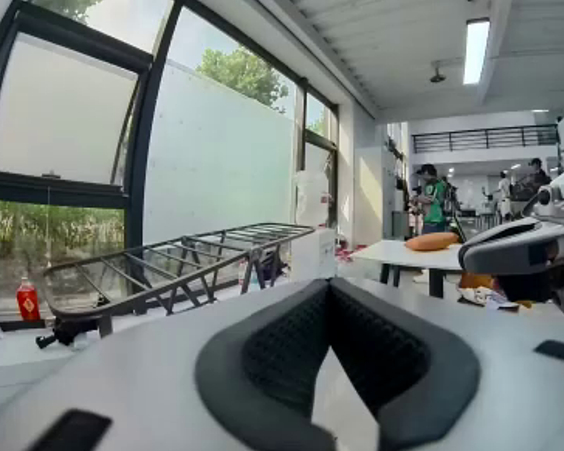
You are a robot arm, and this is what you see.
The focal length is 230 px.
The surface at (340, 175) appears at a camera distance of 126 inches.
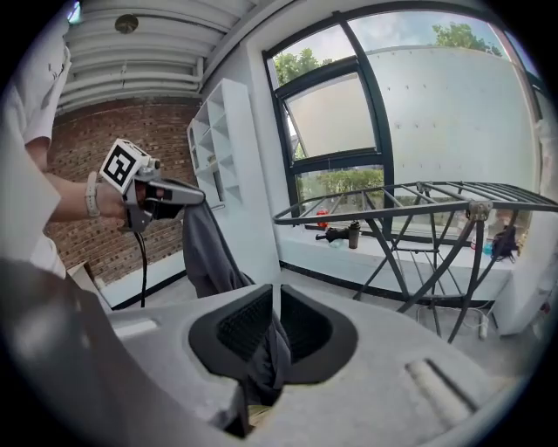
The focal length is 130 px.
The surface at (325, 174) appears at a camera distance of 48 inches.
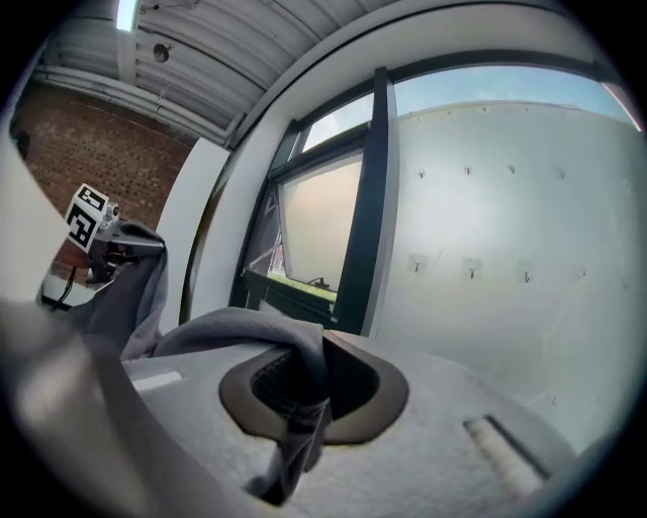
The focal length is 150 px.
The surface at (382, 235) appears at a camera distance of 16 inches.
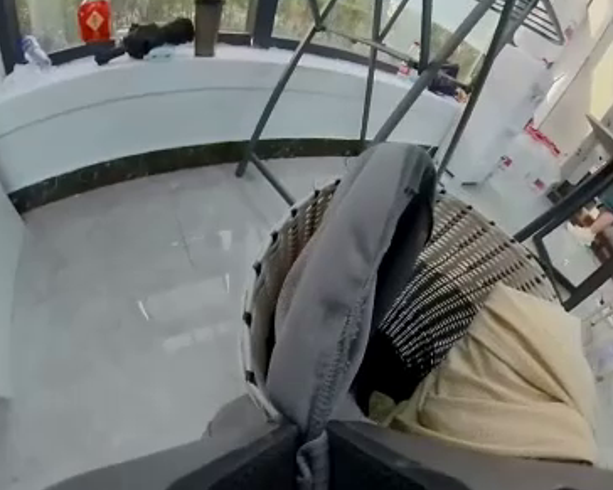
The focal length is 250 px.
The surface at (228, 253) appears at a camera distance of 28 inches.
